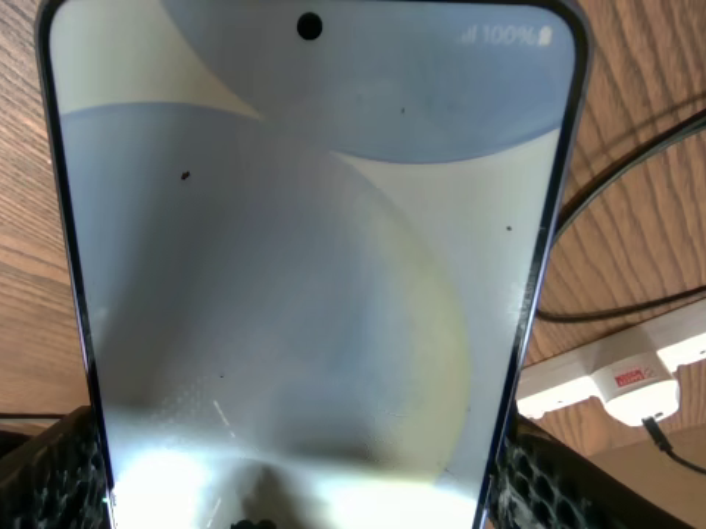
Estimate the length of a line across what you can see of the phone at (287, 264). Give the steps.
Real size ≈ 7.4 cm
Edges: (69, 264), (543, 264)
Size in the image = 543 - 69 = 474 px
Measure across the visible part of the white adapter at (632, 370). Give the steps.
Real size ≈ 6.3 cm
Edges: (617, 332), (650, 416)
Size in the image = sqrt((650 - 617)^2 + (416 - 332)^2) = 90 px
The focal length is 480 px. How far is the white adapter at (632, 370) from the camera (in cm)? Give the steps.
Depth = focal length * real size / size in the image = 480 * 6.3 / 90 = 33.6 cm
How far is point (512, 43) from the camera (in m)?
0.062
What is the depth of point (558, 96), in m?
0.064
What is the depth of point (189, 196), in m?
0.071
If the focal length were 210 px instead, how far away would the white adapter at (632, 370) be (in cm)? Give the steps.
Depth = focal length * real size / size in the image = 210 * 6.3 / 90 = 14.7 cm
